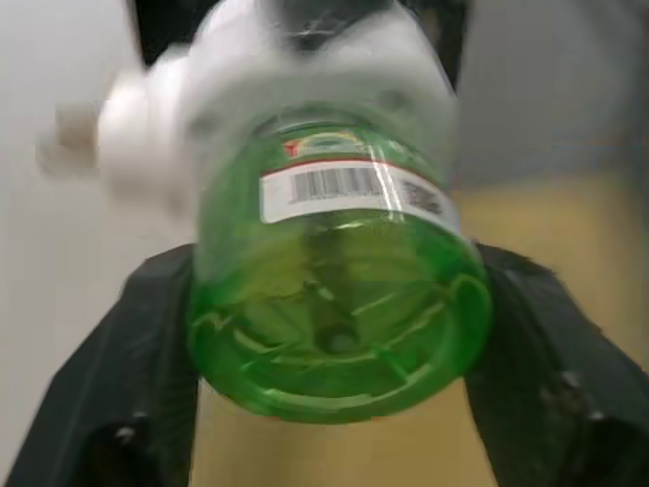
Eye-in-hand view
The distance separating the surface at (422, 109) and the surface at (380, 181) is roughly 1.3 in.
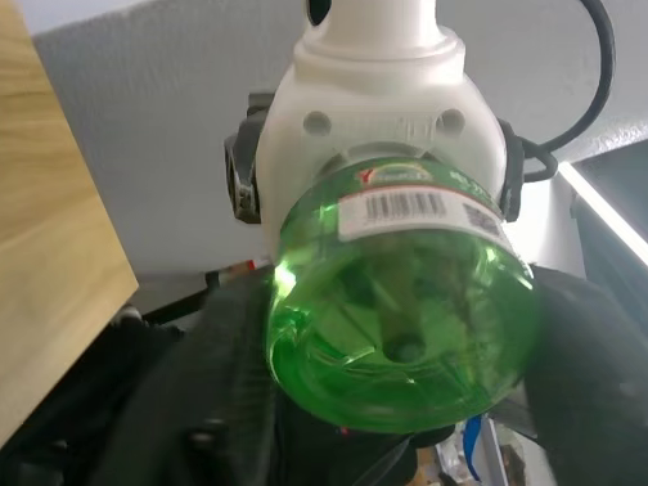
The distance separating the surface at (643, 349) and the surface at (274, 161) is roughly 3.0 in.
